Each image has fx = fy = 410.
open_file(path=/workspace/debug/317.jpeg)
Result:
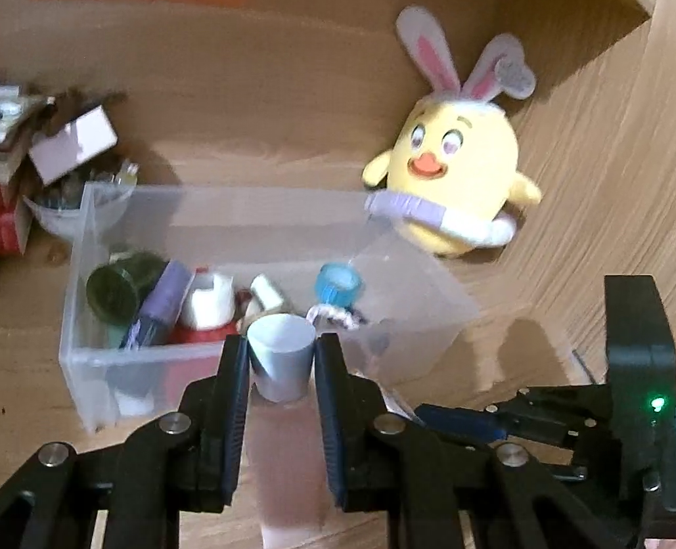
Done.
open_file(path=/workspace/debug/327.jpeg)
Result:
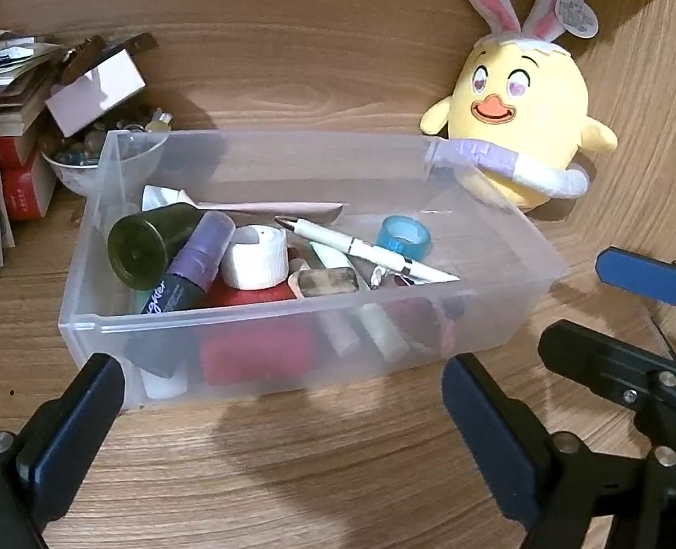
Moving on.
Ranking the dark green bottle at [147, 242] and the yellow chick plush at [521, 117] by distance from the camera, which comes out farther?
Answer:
The yellow chick plush lies farther out.
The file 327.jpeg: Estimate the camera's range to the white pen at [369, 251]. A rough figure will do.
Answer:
Roughly 26 centimetres from the viewpoint.
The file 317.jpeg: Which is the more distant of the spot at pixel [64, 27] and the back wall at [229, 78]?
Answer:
The back wall at [229, 78] is further away.
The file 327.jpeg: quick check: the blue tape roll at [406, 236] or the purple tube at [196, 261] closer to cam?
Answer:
It looks like the purple tube is nearer.
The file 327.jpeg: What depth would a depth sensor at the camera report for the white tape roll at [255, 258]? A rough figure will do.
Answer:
21 centimetres.
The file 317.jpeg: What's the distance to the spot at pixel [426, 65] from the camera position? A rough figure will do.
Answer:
41 centimetres or so.
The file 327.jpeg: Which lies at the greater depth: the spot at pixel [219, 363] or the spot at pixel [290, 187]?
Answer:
The spot at pixel [290, 187] sits farther back.
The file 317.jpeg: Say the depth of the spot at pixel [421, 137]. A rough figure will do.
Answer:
It's about 41 centimetres away.
